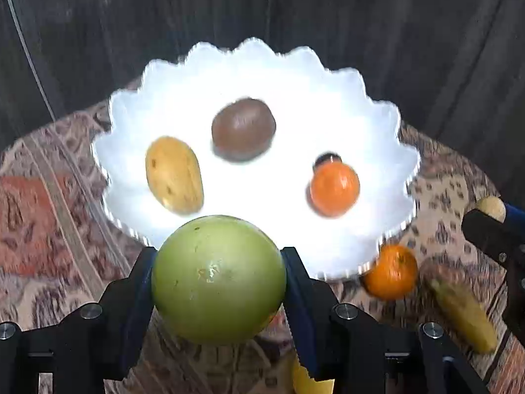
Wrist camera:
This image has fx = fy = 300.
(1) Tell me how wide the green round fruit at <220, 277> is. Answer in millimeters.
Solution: 44 mm
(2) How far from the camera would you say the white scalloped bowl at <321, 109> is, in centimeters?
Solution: 32.2 cm
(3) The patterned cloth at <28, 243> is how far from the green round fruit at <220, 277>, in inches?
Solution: 9.6 in
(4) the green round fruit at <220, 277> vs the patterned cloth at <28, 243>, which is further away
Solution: the patterned cloth
